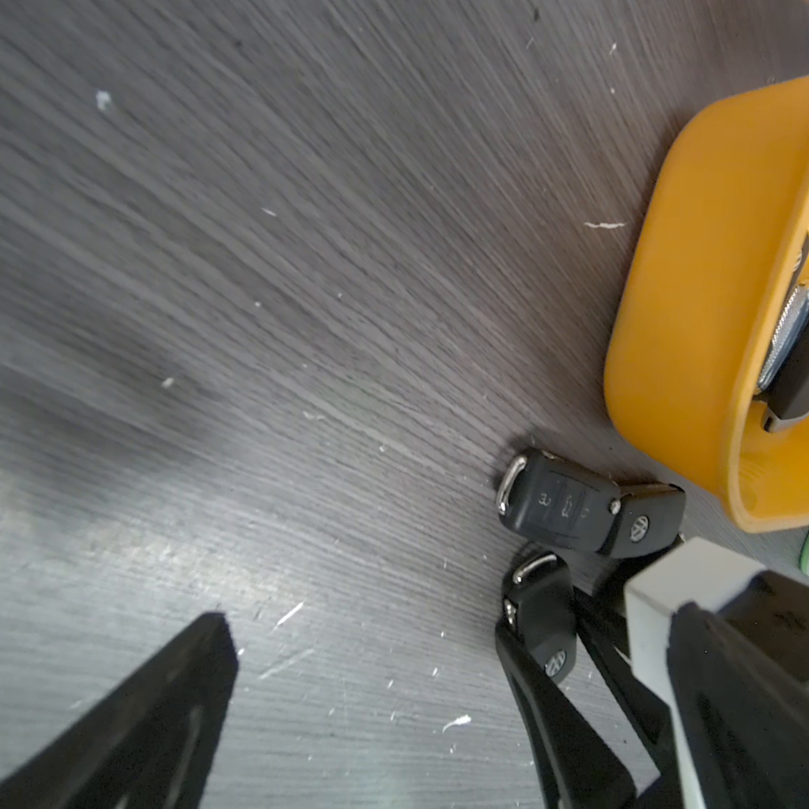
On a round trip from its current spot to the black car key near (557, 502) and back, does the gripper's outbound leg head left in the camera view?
No.
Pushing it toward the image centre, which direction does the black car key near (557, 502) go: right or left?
Left.
